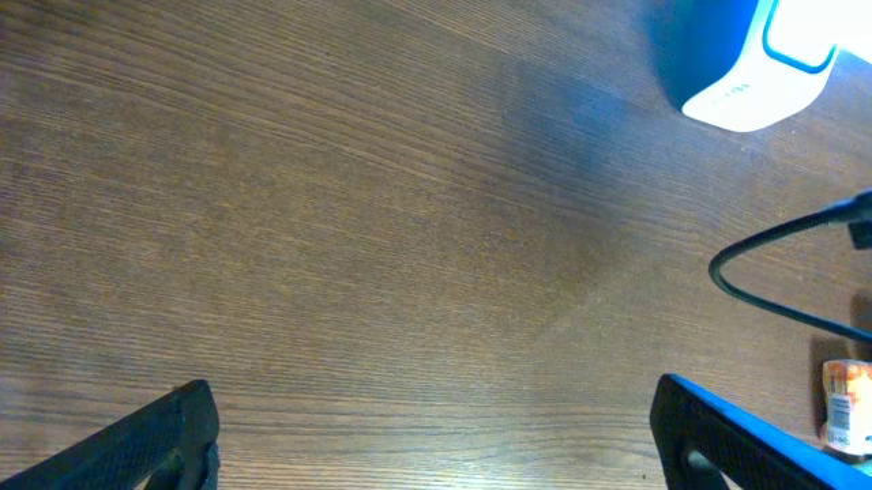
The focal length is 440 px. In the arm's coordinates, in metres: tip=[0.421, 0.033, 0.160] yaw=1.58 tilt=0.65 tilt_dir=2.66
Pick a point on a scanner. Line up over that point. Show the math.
Scanner: at (743, 61)
Where the gripper would land: (336, 333)
Error right in the image ≈ 0.268 m
Error up in the image ≈ 0.187 m
Image right, in the arm's axes = (cos(yaw), sin(yaw)) = (cos(1.58), sin(1.58)) = (-0.009, 1.000)
Image up, in the arm's axes = (-sin(yaw), cos(yaw)) = (-1.000, -0.009)
Move = error right × image right + error up × image up = 0.268 × (-0.009, 1.000) + 0.187 × (-1.000, -0.009) = (-0.189, 0.266) m
Goal = tip + move = (0.421, 0.033) + (-0.189, 0.266) = (0.232, 0.299) m
Distance to move = √((-0.189)² + 0.266²) = 0.326 m
Lined up to begin with (within 0.02 m)? 0.326 ≥ 0.02, so no
